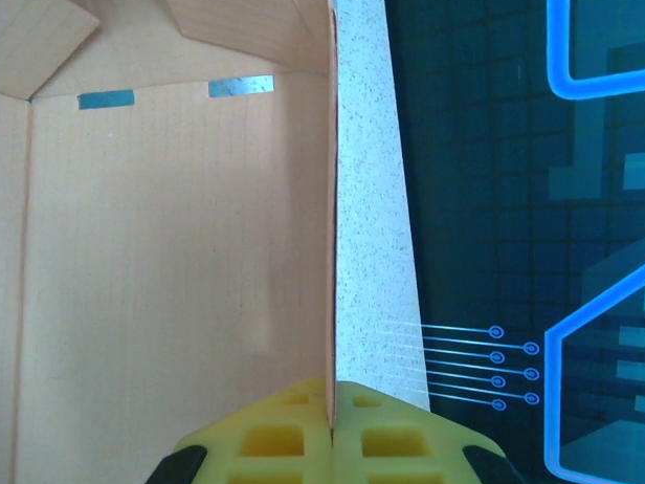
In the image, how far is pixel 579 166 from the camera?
15.57 inches

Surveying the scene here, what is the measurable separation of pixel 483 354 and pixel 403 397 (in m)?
0.13

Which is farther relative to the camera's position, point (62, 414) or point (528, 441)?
point (528, 441)

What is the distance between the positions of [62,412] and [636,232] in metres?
0.47

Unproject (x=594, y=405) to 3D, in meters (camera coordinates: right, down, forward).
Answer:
(0.320, 0.193, 0.471)

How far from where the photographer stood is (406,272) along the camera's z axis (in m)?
0.47

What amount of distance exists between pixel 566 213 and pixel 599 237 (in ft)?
0.13

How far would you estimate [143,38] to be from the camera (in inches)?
4.49

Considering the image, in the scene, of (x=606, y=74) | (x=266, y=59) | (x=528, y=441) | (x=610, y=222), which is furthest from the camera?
(x=528, y=441)

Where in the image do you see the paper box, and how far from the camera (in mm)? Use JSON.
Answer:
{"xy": [169, 255], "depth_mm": 121}

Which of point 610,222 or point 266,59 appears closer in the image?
point 266,59

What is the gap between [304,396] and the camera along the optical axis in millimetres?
81

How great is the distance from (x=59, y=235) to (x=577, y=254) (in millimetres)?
459

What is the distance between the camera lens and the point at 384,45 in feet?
1.33

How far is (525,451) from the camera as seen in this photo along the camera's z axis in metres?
0.54

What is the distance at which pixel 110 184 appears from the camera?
0.404 feet

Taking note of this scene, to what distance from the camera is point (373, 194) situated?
1.249ft

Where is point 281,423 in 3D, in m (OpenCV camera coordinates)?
(-0.007, 0.032, 0.071)
